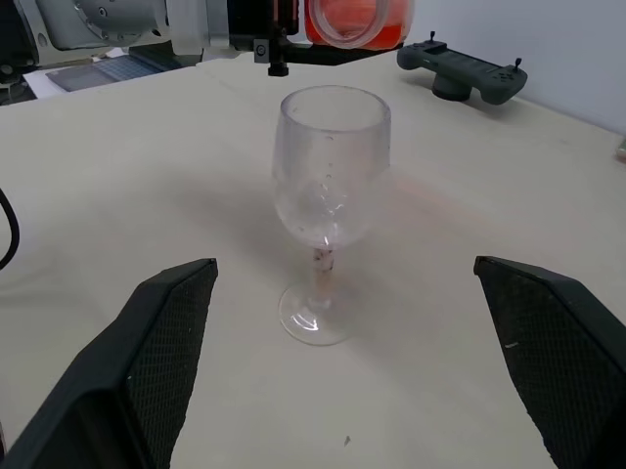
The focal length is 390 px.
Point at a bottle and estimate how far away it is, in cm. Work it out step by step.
Position in the image: (375, 24)
Opposite edges: (305, 24), (410, 24)
Span in the image = 410 - 305 = 105 px
Physical span ≈ 5.9 cm
Distance = focal length * physical span / span in the image = 390 * 5.9 / 105 = 21.9 cm
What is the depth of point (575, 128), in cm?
57.1
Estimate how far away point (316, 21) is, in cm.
20.8
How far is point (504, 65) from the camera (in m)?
0.640
